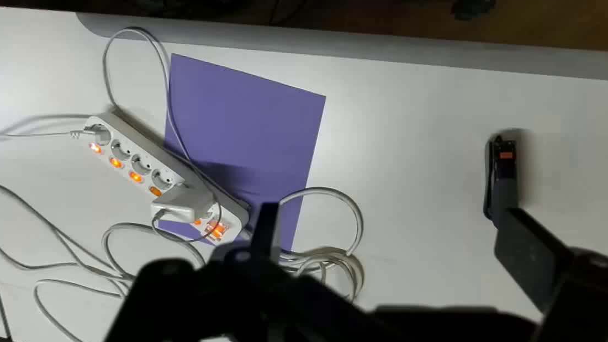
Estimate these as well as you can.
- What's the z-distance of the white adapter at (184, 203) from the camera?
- 62.0 centimetres.
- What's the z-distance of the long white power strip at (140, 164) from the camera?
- 70.7 centimetres.
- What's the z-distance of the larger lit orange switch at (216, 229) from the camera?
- 70.0 centimetres.
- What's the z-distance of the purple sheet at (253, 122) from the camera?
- 65.8 centimetres.
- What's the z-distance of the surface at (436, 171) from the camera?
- 61.3 centimetres.
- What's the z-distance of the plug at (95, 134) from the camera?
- 67.4 centimetres.
